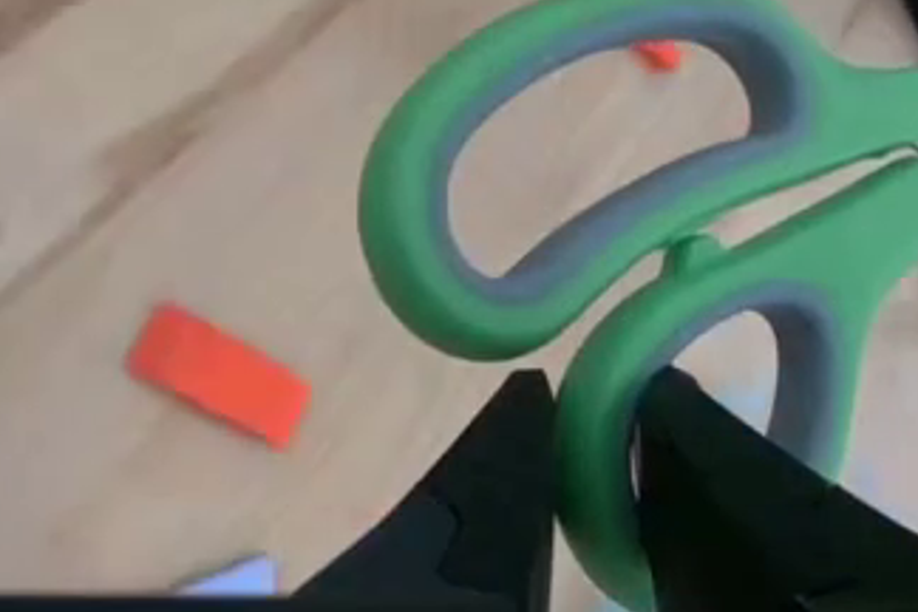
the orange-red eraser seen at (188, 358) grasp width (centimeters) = 2.0
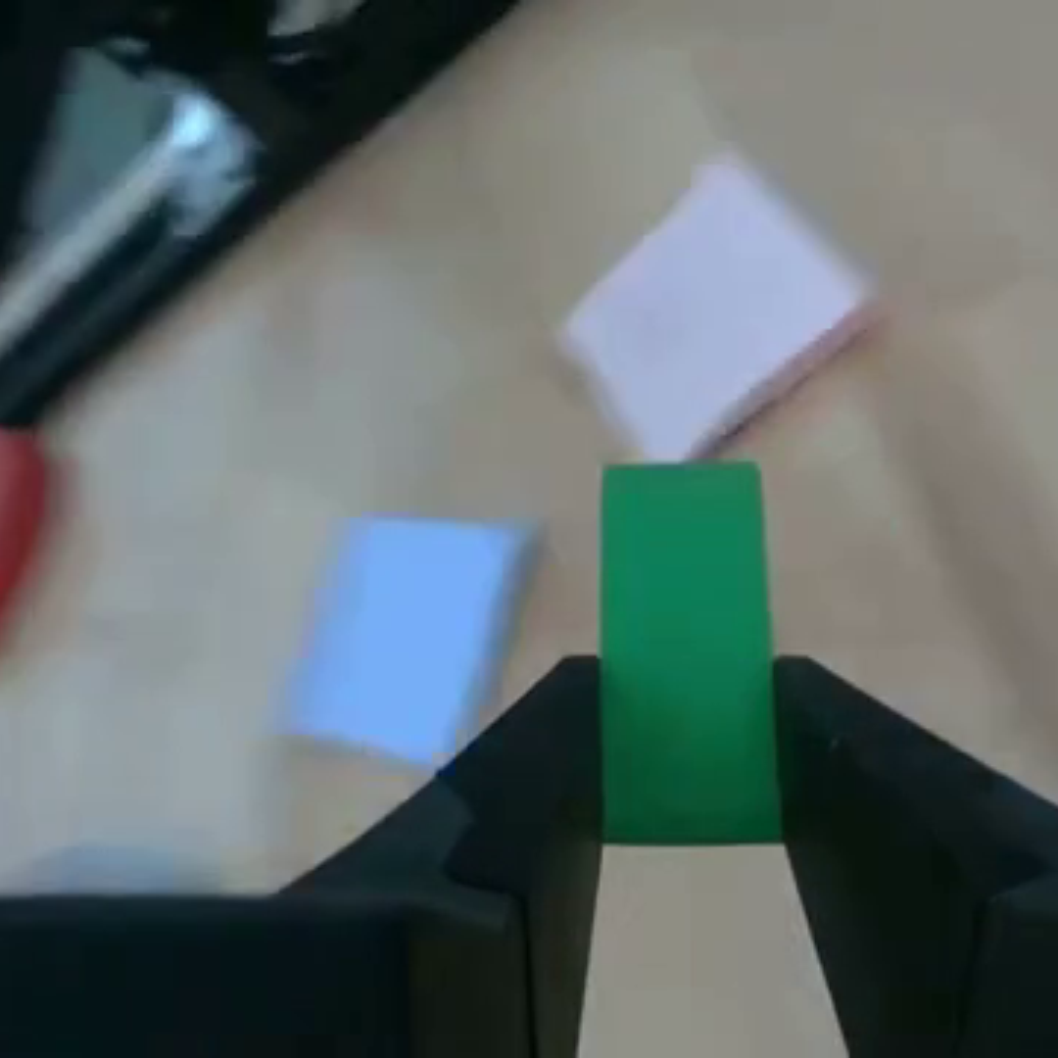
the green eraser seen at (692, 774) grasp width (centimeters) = 1.9
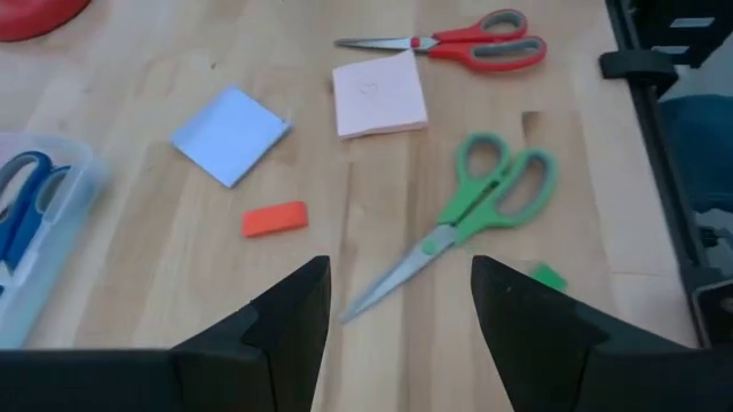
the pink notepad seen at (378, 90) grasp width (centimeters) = 7.4
